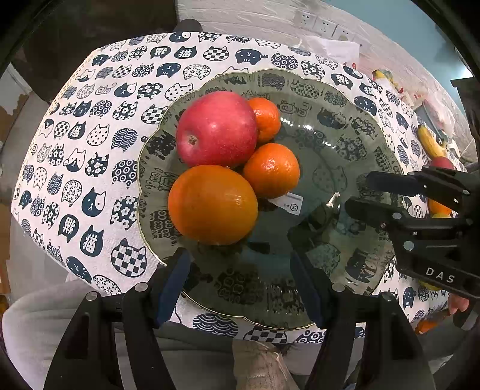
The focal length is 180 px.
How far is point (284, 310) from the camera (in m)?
0.137
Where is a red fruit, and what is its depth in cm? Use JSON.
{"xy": [217, 129], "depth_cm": 12.5}
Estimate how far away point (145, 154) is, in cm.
14.4
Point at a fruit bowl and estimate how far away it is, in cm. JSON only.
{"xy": [337, 142], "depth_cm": 19.3}
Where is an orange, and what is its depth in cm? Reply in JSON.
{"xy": [212, 203], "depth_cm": 10.9}
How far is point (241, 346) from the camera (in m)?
0.293
